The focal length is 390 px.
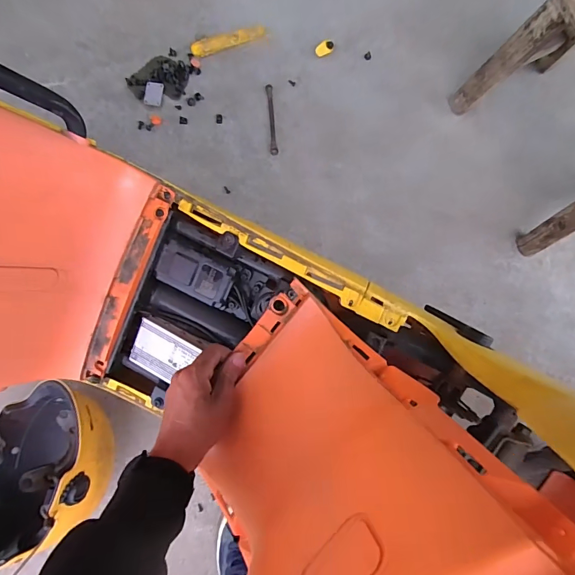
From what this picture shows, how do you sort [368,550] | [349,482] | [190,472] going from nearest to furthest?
1. [368,550]
2. [349,482]
3. [190,472]

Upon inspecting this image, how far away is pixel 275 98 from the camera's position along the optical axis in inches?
29.48

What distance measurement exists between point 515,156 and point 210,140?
586mm

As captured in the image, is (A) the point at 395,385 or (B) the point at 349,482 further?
(A) the point at 395,385

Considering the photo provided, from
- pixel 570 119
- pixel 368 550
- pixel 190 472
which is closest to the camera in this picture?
pixel 368 550

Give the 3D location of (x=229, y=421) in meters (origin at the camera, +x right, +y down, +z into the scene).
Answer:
(-0.059, 0.135, 0.388)

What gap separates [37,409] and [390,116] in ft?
2.730

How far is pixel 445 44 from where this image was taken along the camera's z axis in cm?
74.1

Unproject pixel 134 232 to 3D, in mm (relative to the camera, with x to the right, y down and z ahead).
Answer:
(-181, -65, 456)

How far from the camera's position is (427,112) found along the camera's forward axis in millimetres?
755

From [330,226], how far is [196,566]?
26.19 inches

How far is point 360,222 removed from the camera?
0.724 meters

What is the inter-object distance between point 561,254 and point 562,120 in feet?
0.813

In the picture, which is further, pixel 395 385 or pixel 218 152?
pixel 218 152

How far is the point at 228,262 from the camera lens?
48.9 centimetres

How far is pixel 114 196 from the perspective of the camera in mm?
431

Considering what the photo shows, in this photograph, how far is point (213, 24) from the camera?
0.768 m

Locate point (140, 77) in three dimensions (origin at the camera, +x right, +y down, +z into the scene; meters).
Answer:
(-0.289, -0.412, 0.755)

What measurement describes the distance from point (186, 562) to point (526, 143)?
995 mm

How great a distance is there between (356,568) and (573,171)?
81.3 cm

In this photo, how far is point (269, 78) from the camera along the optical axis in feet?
2.457

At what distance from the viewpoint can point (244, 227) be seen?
462 millimetres

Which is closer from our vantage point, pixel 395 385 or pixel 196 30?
pixel 395 385
